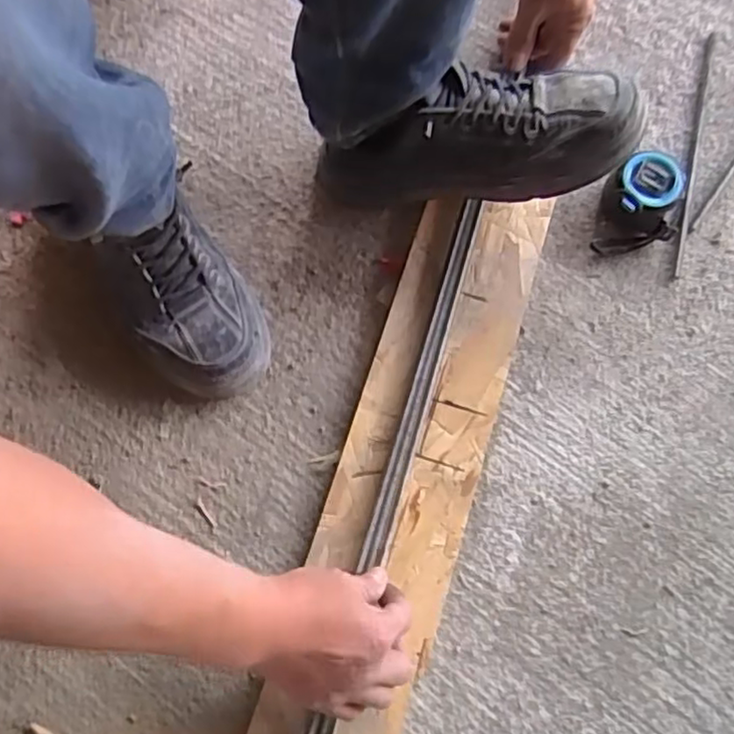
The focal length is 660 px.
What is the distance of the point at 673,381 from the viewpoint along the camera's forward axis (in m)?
0.576

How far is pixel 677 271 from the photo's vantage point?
0.602 metres

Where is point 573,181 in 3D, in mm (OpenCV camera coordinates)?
(158, -141, 520)

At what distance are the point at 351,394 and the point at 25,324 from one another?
0.948ft

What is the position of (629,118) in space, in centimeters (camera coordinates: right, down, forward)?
(19.1, -18.0, 50.0)

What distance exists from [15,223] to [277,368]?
0.273 meters

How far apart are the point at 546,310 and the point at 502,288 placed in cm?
4.7

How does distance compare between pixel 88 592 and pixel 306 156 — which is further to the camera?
pixel 306 156

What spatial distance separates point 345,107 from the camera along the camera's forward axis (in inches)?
19.32

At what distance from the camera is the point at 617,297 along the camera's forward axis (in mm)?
593

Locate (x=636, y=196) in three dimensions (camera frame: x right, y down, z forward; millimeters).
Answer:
(227, -143, 576)

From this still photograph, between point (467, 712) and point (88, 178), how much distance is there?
44.5 cm

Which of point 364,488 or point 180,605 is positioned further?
point 364,488

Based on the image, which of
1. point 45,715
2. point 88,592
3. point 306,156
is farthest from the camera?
point 306,156

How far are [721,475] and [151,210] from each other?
0.491m

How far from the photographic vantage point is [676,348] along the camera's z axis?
1.917 feet

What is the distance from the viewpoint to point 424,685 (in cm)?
49.0

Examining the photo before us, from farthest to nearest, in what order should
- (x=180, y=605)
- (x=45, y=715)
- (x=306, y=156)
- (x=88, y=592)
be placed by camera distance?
1. (x=306, y=156)
2. (x=45, y=715)
3. (x=180, y=605)
4. (x=88, y=592)

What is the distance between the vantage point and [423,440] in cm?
53.1

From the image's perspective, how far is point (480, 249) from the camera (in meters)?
0.579

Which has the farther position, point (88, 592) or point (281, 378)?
point (281, 378)

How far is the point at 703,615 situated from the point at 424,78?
1.492 feet

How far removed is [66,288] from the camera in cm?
56.9
